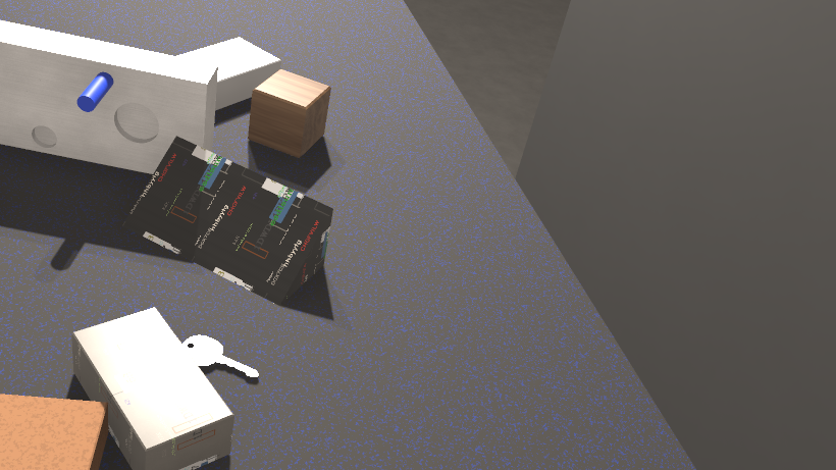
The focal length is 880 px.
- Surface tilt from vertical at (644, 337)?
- 0°
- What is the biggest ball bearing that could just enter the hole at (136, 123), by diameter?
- 3.3 centimeters
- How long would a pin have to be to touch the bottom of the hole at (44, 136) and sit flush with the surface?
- 0.5 centimeters
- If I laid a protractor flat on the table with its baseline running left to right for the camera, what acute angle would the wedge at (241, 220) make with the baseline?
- 27°
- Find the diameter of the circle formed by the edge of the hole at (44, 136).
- 1.9 centimeters
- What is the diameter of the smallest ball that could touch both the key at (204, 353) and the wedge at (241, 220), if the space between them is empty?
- 5.4 centimeters
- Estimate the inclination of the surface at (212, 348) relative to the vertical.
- 90°
